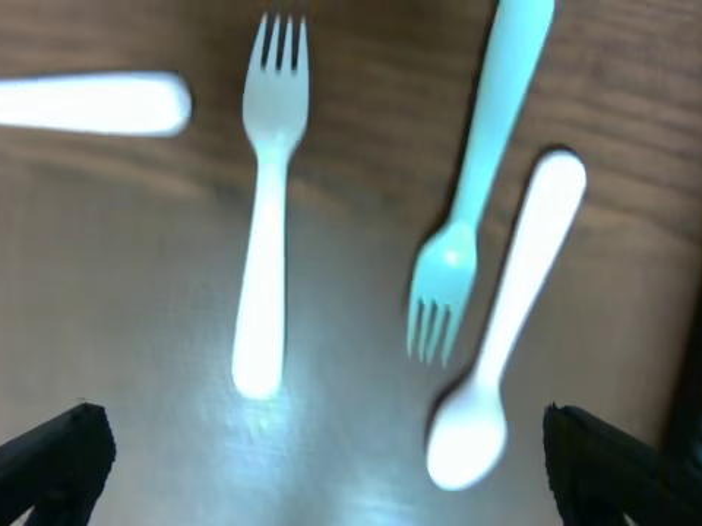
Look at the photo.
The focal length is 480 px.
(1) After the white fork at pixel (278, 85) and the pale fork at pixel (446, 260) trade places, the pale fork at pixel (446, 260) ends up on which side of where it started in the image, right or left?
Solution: left
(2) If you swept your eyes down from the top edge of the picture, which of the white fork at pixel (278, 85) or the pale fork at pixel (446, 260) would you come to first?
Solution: the white fork
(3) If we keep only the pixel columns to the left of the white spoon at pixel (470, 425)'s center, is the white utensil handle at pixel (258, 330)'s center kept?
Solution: yes
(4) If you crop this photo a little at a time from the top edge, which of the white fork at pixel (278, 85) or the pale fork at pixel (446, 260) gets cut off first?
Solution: the white fork
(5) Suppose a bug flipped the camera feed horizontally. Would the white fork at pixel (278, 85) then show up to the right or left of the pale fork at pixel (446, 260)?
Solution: right
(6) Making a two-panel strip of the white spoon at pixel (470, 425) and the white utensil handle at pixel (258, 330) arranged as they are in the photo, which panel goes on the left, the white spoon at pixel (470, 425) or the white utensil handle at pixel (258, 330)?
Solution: the white utensil handle
